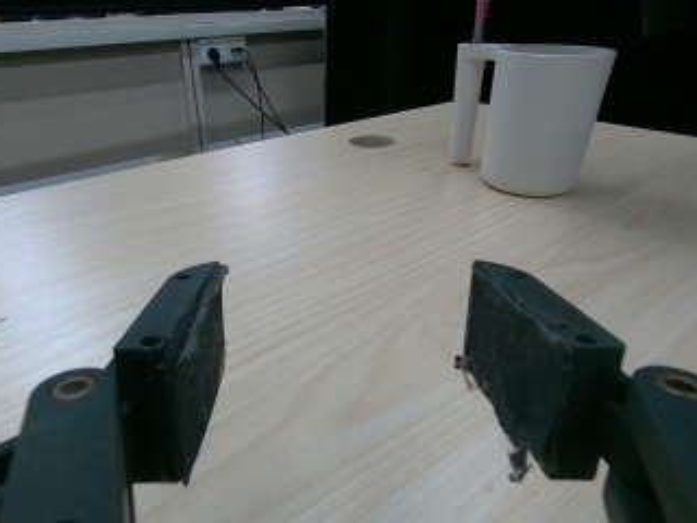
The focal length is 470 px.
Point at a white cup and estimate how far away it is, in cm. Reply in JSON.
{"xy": [552, 77], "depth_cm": 30.2}
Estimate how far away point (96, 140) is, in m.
1.453
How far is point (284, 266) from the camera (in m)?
0.269
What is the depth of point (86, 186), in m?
0.395
